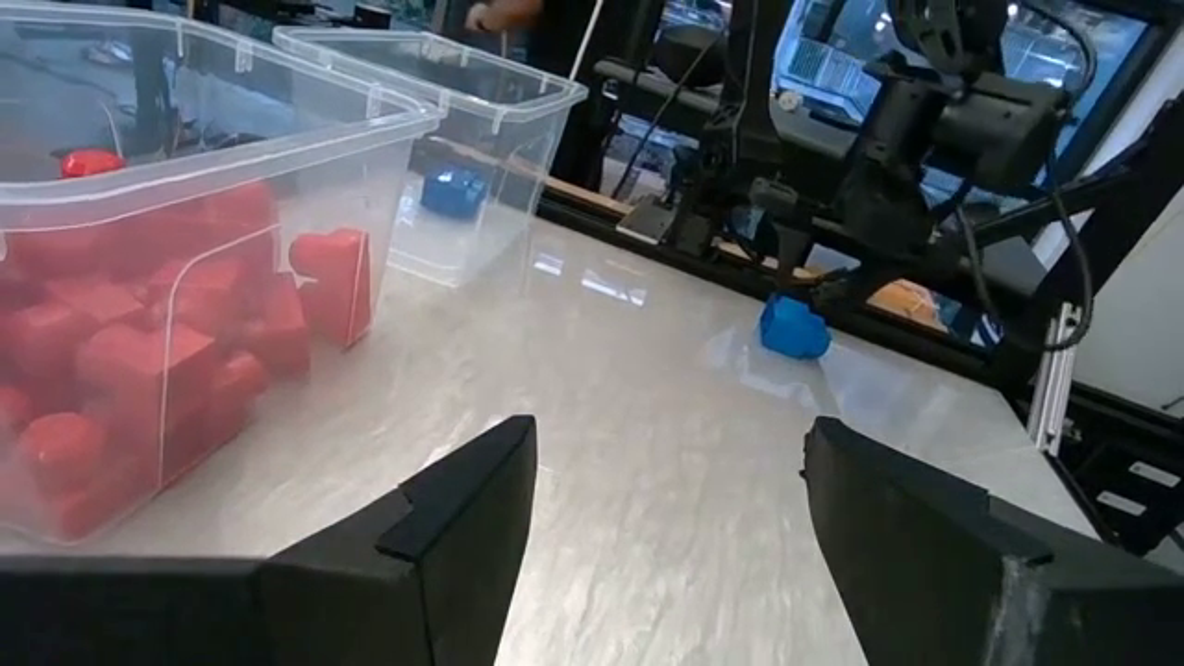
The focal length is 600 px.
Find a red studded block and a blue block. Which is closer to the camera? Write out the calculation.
Red studded block: pixel (326, 256), depth ≈ 31.1 cm
Blue block: pixel (796, 333), depth ≈ 53.6 cm
Depths: 31.1 < 53.6
Closer: red studded block
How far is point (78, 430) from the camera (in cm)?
21.1
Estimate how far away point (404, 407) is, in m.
0.341
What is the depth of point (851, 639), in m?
0.290
